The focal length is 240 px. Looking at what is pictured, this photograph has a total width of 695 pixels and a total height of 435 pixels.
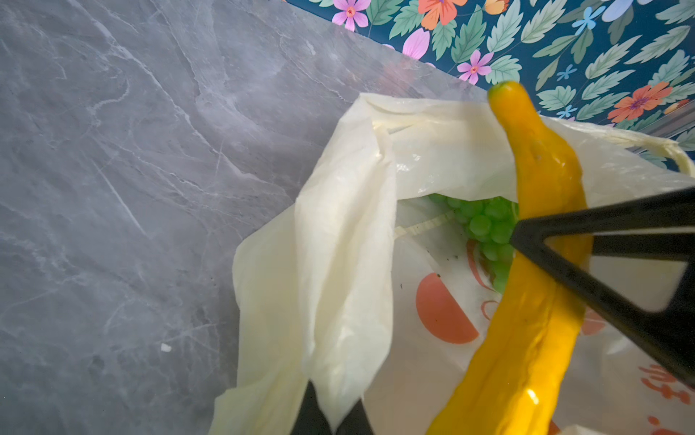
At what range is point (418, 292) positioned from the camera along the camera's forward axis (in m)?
0.216

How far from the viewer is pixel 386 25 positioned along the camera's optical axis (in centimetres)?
38.7

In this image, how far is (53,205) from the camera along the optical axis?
0.153m

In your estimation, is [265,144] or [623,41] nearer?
[265,144]

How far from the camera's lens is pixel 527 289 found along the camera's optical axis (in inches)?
3.94

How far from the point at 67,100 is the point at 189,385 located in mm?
214

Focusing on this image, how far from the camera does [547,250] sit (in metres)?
0.098

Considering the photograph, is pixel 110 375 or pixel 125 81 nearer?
pixel 110 375

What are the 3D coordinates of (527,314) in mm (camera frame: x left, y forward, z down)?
(-76, 96, 36)

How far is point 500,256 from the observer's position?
0.240 metres

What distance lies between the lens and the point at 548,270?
0.315ft

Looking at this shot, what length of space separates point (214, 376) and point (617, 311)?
184 mm

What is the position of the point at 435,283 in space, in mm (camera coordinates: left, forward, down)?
(-93, 225, 57)

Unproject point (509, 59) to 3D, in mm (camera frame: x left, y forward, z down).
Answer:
(-308, 427, -261)

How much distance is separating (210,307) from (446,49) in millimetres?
495

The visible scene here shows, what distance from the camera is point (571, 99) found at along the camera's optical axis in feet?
1.609

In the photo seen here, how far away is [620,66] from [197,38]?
0.686 meters

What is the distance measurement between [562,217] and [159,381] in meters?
0.211

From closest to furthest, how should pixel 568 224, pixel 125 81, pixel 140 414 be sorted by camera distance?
pixel 568 224 → pixel 140 414 → pixel 125 81

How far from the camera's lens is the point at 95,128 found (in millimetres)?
181

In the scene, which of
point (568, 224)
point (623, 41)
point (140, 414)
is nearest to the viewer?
point (568, 224)

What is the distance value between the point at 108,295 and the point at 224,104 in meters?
0.169

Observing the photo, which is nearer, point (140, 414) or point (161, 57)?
point (140, 414)
